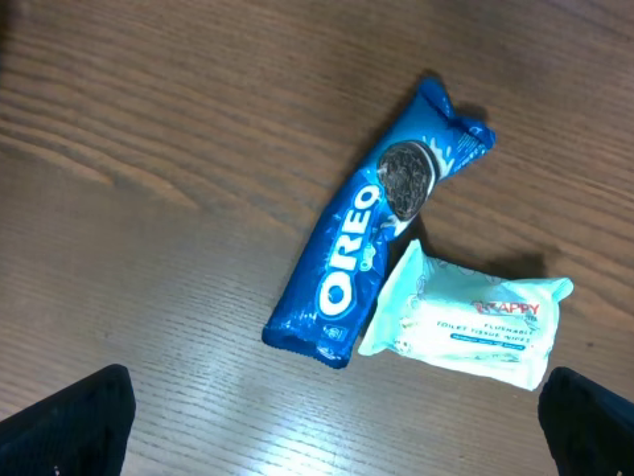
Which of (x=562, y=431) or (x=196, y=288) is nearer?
(x=562, y=431)

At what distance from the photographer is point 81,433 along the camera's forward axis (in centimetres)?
8.2

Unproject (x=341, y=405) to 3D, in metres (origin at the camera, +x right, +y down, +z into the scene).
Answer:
(0.017, 0.118, 0.301)

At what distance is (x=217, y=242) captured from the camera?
11.66 inches

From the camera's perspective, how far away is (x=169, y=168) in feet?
0.96

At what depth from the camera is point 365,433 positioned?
30.1 centimetres

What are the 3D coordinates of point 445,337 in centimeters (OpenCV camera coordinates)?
(8.0, 6.2, 26.2)

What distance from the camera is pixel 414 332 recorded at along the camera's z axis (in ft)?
0.87

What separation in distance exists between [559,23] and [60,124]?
13.53 inches

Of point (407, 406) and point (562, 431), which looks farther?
point (407, 406)

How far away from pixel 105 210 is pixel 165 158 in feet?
0.18

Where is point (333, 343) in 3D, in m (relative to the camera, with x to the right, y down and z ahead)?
(0.011, 0.068, 0.278)

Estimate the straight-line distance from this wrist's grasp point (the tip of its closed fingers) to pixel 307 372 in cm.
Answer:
21.4

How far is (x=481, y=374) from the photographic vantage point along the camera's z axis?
27.3 cm

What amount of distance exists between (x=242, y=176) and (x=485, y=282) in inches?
6.85

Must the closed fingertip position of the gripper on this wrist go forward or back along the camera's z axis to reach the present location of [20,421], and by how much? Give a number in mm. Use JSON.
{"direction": "back", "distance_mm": 24}

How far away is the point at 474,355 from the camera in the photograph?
265 mm

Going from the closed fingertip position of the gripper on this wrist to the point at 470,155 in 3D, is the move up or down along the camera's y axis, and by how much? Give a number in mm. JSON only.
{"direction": "up", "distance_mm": 86}

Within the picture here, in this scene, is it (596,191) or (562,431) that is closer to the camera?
(562,431)

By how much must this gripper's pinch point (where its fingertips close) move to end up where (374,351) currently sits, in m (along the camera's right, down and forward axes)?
(0.034, 0.040, 0.183)

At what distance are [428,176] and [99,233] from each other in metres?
0.22

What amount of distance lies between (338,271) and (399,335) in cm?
5.5

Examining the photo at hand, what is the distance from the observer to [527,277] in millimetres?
291

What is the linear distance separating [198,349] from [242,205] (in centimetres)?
10.5

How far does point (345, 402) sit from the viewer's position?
0.30 metres
